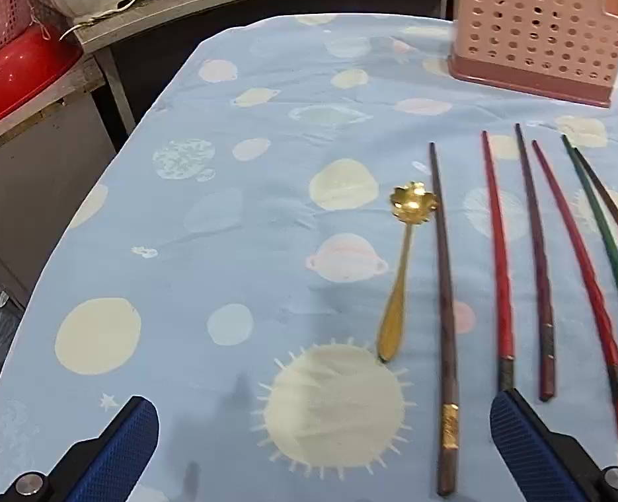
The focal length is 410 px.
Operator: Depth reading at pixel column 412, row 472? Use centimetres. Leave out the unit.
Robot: 14.8
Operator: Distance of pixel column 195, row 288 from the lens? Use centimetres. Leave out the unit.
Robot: 22.3
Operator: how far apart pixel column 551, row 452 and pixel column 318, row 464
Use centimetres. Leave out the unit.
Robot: 10.7
